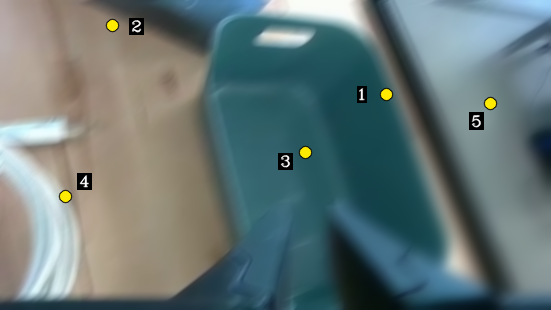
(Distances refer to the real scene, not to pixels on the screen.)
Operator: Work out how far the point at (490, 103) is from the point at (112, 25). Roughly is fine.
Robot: Somewhere around 263 cm.
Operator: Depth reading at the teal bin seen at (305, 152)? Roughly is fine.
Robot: 32 cm, roughly.
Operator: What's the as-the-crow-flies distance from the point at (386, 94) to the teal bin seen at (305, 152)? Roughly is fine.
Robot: That's roughly 8 cm.
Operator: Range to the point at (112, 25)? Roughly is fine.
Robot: About 28 cm.
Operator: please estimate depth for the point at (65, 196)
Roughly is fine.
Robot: That's 23 cm.
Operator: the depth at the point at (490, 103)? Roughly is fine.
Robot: Roughly 238 cm.
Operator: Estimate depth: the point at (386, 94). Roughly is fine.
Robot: The depth is 29 cm.
